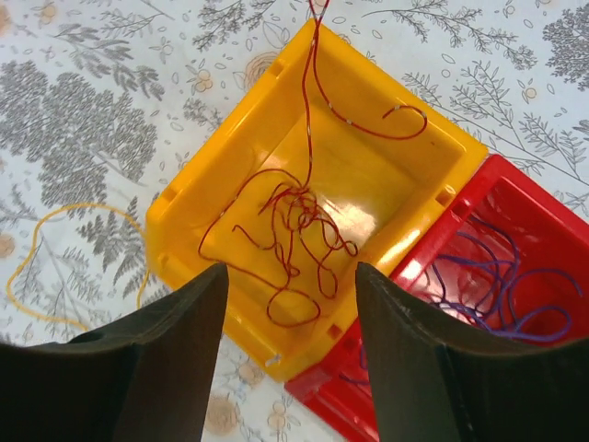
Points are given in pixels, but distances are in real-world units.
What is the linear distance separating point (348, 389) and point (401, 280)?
94 millimetres

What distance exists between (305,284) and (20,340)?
0.226m

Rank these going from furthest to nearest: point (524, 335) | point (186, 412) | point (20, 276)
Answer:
point (20, 276) → point (524, 335) → point (186, 412)

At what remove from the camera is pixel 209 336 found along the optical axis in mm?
118

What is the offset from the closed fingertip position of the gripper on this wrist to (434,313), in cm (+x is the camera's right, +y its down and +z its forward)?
(3.8, 0.4, -5.6)

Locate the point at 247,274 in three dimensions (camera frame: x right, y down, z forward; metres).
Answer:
(-0.035, 0.036, 0.264)

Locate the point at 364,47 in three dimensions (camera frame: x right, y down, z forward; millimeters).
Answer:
(53, -134, 270)

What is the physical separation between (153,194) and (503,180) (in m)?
0.234

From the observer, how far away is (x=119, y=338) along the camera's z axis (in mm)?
72

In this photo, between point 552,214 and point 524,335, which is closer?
point 552,214

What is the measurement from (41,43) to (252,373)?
12.21 inches

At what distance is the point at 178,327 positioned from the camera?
0.286ft

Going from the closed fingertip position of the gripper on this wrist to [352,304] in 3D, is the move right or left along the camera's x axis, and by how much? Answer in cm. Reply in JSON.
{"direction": "right", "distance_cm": 3.0}

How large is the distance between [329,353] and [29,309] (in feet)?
0.795

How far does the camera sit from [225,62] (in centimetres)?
27.8

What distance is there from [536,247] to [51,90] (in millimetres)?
367

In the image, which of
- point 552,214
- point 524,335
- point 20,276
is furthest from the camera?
point 20,276

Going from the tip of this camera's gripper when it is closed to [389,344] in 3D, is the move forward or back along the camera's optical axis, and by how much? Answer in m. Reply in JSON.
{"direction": "back", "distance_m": 0.050}

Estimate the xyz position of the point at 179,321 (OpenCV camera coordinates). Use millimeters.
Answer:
(-28, 24, 89)

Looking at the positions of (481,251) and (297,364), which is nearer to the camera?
(297,364)

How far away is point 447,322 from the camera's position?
3.41 inches

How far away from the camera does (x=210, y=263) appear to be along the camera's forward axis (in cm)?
25.7

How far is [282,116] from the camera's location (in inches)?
9.17

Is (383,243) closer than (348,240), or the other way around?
(383,243)

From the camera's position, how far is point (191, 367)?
99 millimetres

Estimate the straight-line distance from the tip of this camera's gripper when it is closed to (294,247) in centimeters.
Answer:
11.3

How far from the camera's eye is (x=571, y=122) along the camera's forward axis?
257 millimetres
